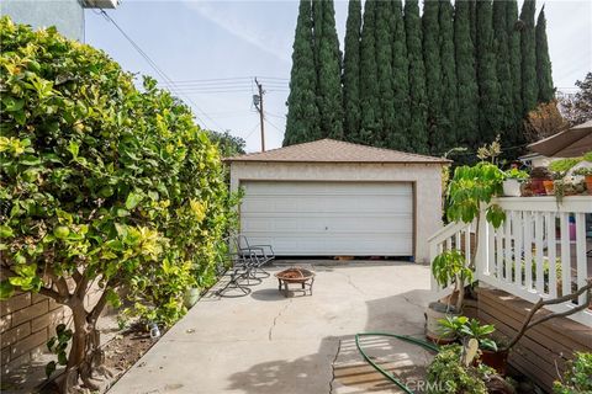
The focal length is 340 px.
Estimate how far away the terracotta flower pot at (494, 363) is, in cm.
326.2
